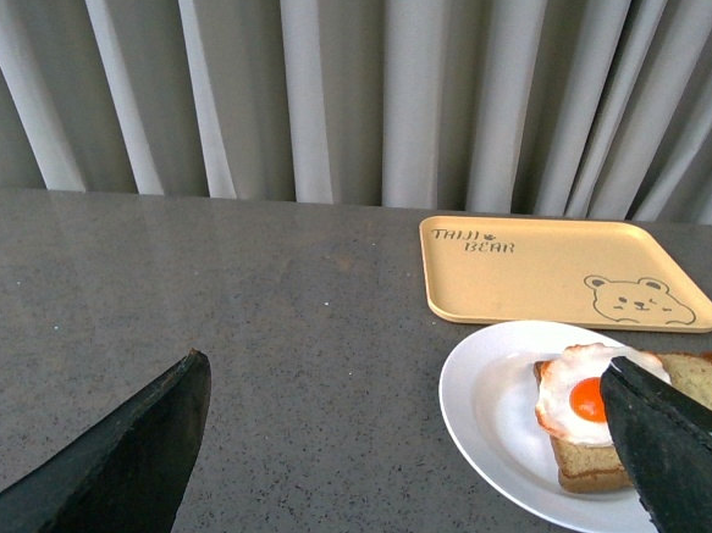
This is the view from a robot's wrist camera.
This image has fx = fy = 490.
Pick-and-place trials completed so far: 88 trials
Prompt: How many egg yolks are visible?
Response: One

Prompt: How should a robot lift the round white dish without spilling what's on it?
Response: Grip it firmly by the rim and keep it level while lifting slowly.

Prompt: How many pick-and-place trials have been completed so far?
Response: So far, 88 trials have been completed.

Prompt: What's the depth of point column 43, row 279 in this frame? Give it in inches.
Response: 22.4

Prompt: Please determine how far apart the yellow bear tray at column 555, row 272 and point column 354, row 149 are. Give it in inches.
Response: 12.8

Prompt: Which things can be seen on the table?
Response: A yellow tray with a bear drawing, and a white plate holding bread and a fried egg.

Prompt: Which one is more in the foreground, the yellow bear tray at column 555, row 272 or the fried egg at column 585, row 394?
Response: fried egg

